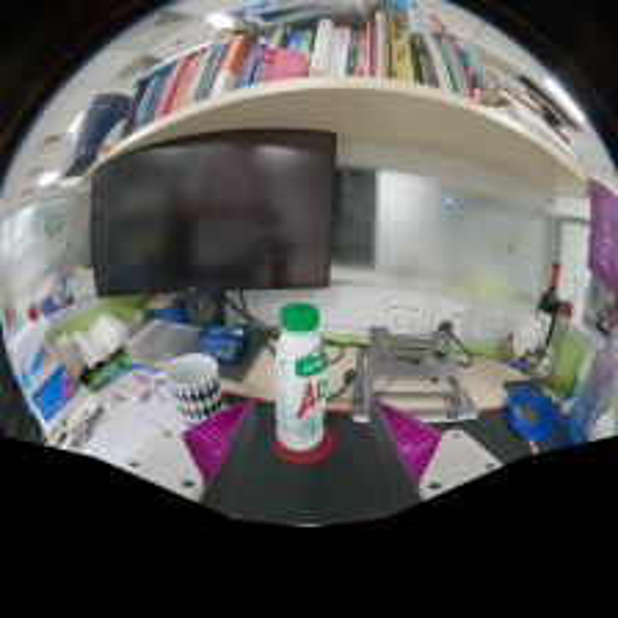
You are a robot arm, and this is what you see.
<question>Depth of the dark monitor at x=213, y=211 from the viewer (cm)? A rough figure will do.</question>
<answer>roughly 40cm</answer>
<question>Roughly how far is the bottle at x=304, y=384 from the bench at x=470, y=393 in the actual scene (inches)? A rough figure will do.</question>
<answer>roughly 14in</answer>
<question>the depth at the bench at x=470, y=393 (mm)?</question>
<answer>roughly 384mm</answer>
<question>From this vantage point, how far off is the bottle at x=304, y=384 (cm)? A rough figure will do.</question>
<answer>roughly 26cm</answer>
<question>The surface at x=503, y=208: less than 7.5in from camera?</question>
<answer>no</answer>
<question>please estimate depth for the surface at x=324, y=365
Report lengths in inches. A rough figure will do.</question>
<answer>roughly 11in</answer>
